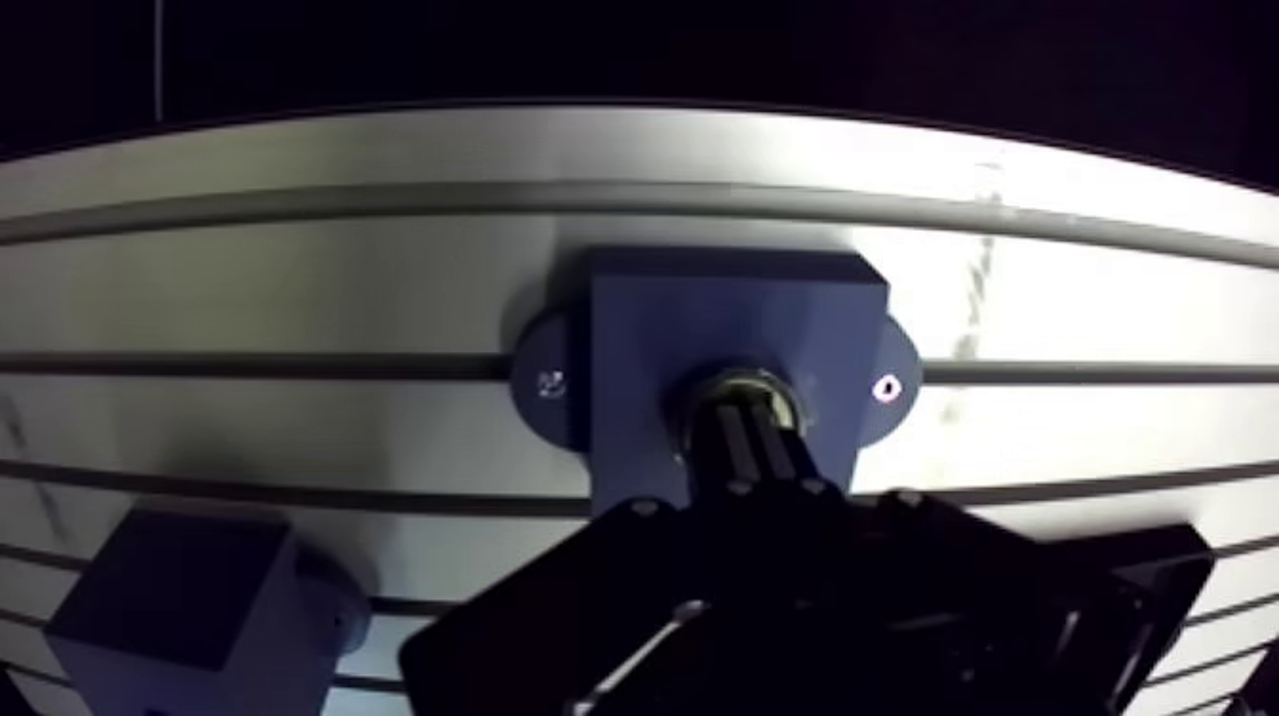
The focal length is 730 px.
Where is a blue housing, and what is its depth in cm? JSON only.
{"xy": [648, 343], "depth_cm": 17.9}
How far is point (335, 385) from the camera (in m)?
0.21
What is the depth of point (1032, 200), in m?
0.19
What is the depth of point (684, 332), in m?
0.18
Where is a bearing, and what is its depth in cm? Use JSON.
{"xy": [747, 377], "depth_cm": 17.7}
